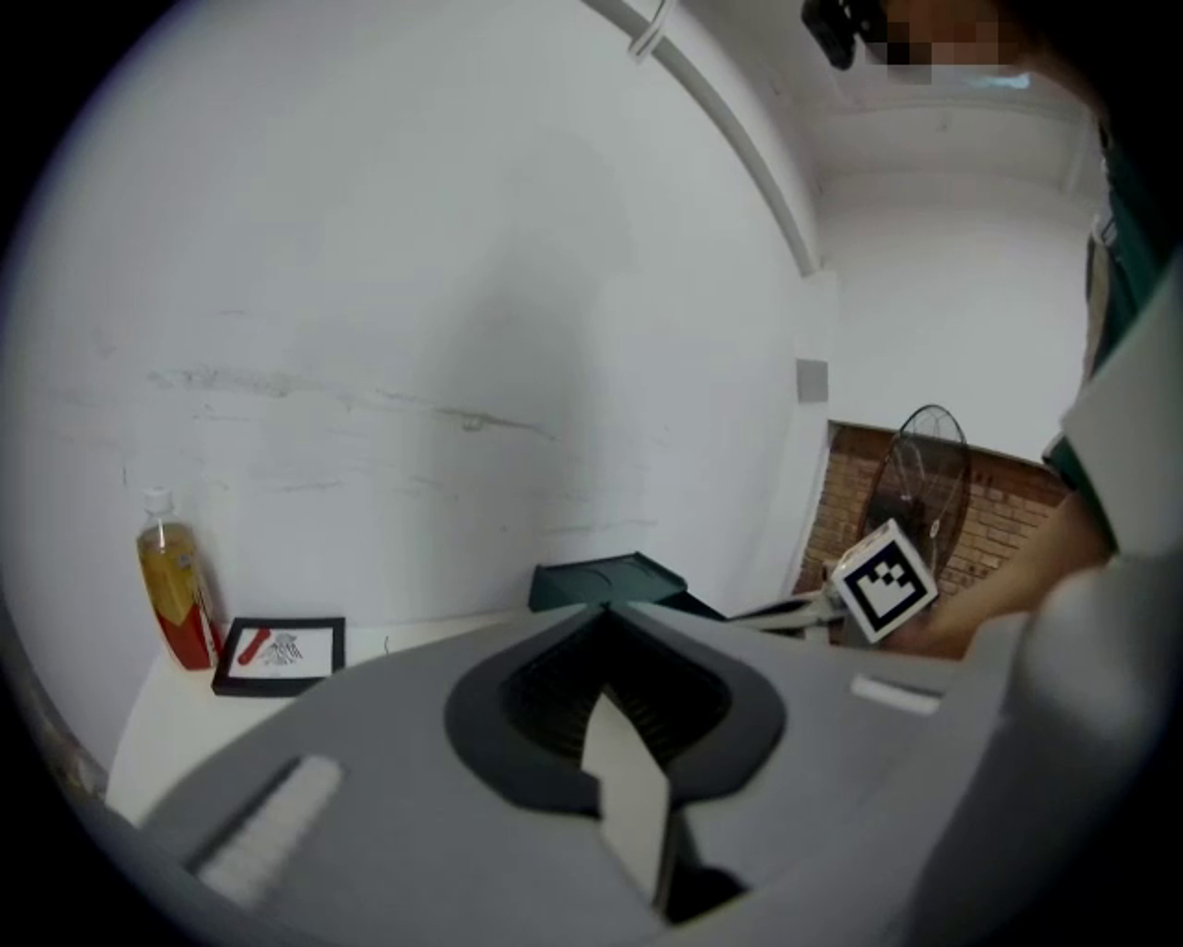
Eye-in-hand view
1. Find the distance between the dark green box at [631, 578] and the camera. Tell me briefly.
It's about 46.9 centimeters away.
